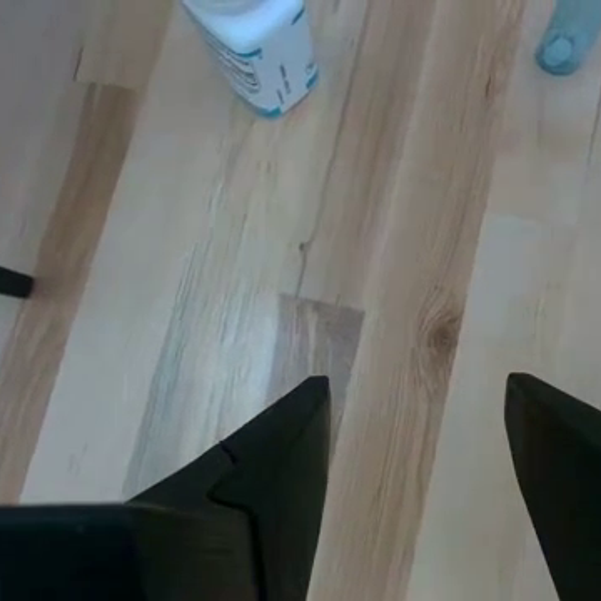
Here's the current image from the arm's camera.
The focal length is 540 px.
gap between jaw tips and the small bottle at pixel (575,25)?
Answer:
8 in
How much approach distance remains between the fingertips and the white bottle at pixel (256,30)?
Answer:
5 in
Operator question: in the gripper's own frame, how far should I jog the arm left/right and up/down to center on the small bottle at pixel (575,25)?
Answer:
3 in right / 4 in up
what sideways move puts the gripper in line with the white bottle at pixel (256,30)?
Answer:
2 in left
